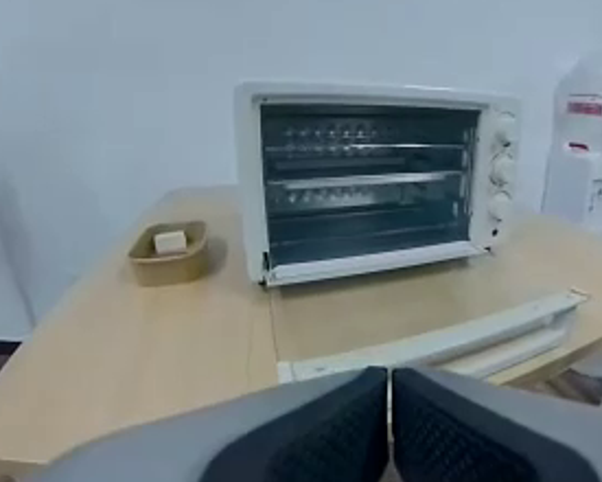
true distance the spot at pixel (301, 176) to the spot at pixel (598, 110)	165.0cm
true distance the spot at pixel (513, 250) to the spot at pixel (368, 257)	28.8cm
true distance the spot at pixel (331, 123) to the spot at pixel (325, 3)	99.5cm
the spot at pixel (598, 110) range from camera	110.2cm
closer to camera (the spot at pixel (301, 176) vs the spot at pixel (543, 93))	The spot at pixel (301, 176)
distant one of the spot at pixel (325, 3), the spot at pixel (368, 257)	The spot at pixel (325, 3)
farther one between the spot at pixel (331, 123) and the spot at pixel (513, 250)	The spot at pixel (513, 250)
